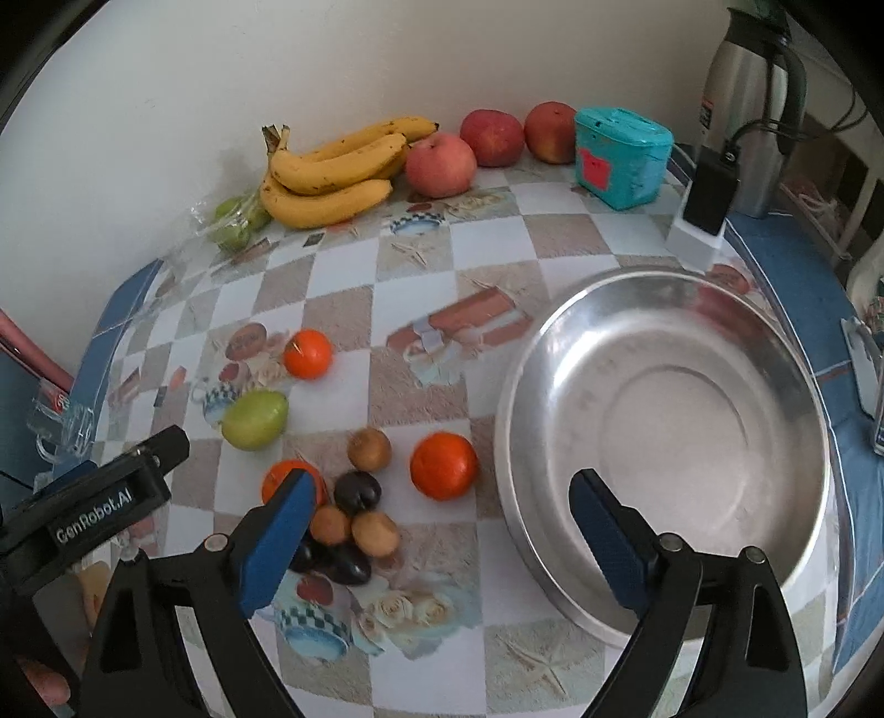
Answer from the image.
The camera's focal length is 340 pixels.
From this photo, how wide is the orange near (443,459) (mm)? 35 millimeters.
